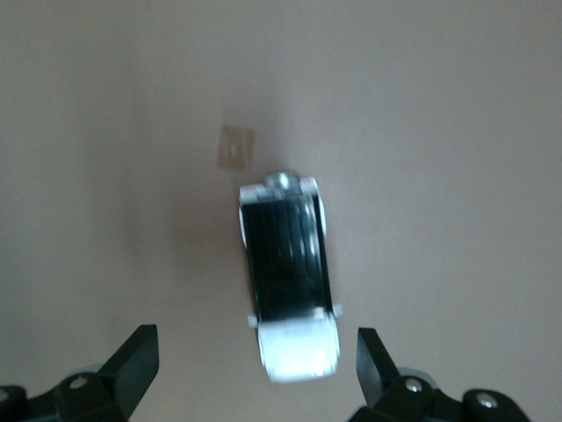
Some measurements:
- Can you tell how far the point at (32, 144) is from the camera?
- 8.9 in
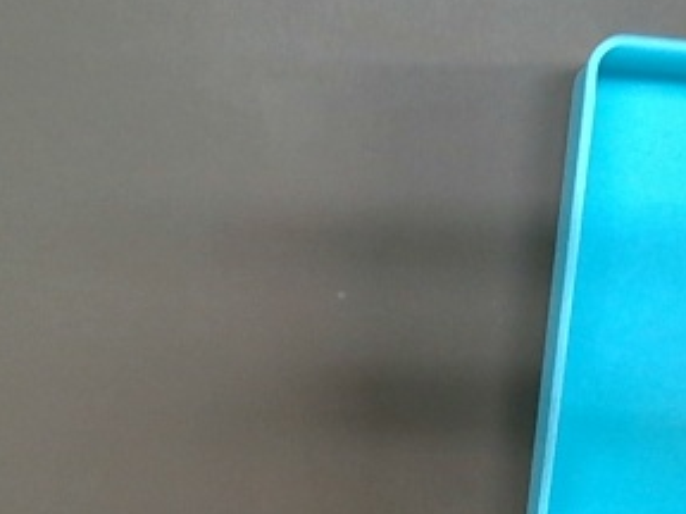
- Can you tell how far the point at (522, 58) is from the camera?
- 18.9 in
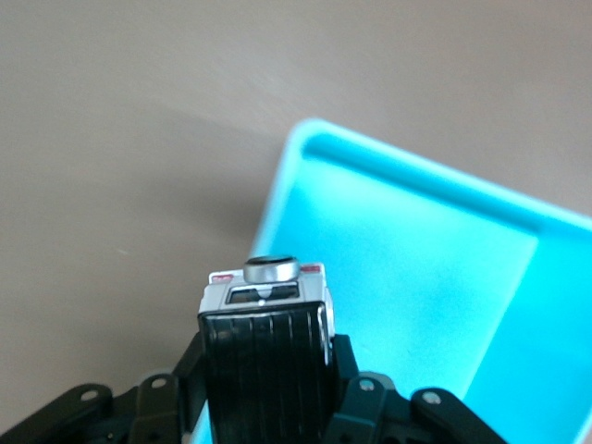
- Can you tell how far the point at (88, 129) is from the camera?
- 11.0 in
